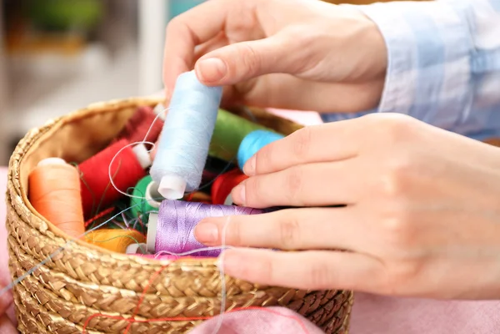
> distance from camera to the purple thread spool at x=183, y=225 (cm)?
36.9
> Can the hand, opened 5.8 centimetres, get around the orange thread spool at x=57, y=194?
yes
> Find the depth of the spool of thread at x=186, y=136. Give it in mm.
393
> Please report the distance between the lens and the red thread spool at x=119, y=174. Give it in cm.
42.7
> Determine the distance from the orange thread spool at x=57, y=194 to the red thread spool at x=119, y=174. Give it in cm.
4.9
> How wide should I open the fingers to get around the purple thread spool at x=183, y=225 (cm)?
2.5
